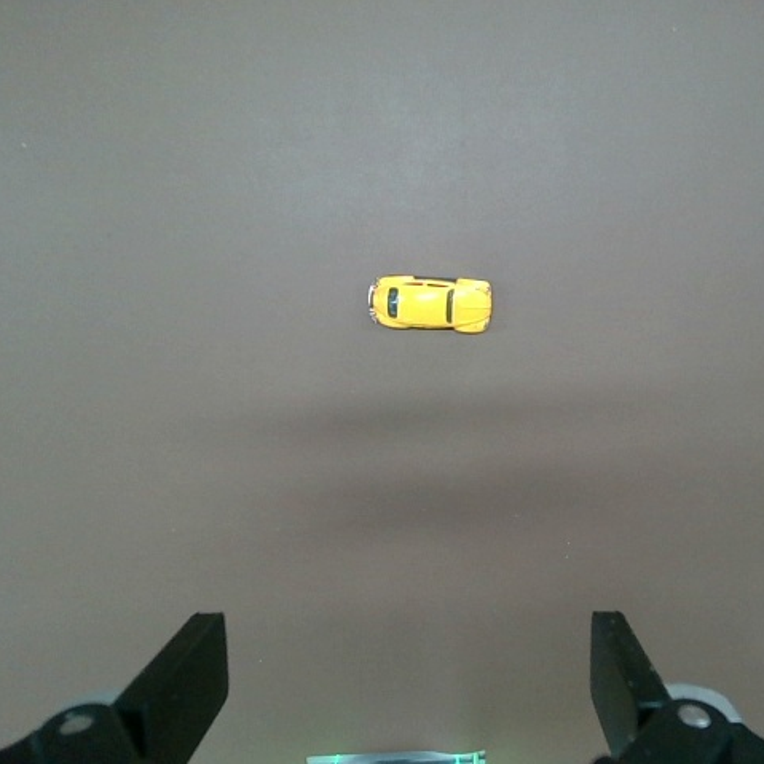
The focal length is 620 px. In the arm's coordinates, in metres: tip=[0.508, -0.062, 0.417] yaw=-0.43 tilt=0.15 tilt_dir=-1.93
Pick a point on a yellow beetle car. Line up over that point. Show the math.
Yellow beetle car: pixel (401, 300)
Going straight down, the gripper lands at: (433, 347)
Offset right in the picture ≈ -0.027 m
Offset up in the picture ≈ 0.046 m
Picture right, in the arm's axes = (cos(yaw), sin(yaw)) = (cos(-0.43), sin(-0.43)) = (0.909, -0.417)
Picture up, in the arm's axes = (-sin(yaw), cos(yaw)) = (0.417, 0.909)
Move = offset right × picture right + offset up × picture up = -0.027 × (0.909, -0.417) + 0.046 × (0.417, 0.909) = (-0.005, 0.053) m
Goal = tip + move = (0.508, -0.062) + (-0.005, 0.053) = (0.503, -0.009) m
Length of the move = √((-0.005)² + 0.053²) = 0.053 m
Lined up already (within 0.02 m)? 0.053 ≥ 0.02, so no
